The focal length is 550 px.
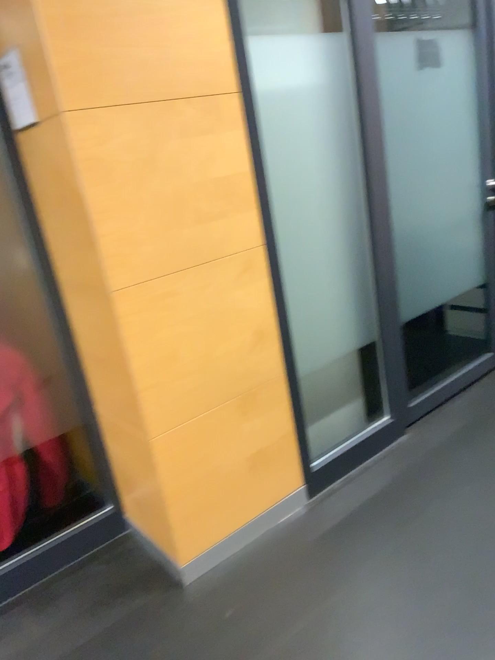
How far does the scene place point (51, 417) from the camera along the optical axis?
6.94 ft

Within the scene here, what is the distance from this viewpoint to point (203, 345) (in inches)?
73.1

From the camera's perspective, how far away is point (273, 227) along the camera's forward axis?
6.87 feet

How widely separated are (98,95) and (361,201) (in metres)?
1.17

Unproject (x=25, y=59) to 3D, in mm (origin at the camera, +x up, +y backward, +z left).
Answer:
(719, -1508, 602)

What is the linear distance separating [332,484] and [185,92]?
5.38 ft

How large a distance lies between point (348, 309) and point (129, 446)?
1104 mm

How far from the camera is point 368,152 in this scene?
7.27ft

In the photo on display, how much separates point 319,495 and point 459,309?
5.95ft

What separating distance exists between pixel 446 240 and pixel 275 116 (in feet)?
3.82

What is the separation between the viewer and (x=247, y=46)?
1.92 metres

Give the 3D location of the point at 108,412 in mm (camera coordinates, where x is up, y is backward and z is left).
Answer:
(-322, -1982, 495)

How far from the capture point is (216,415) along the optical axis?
6.34 ft

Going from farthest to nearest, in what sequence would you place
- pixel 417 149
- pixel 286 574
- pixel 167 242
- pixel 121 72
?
1. pixel 417 149
2. pixel 286 574
3. pixel 167 242
4. pixel 121 72

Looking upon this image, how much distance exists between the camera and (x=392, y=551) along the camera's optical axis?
1.91 metres

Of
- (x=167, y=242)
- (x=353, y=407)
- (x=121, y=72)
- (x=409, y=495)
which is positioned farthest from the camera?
(x=353, y=407)

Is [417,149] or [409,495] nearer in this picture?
[409,495]

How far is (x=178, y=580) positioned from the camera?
6.34 ft

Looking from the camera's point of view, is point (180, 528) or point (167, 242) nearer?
point (167, 242)

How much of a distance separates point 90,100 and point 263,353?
1.01 m

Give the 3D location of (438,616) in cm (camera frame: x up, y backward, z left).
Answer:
(-87, -164, -57)

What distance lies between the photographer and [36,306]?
6.42 ft
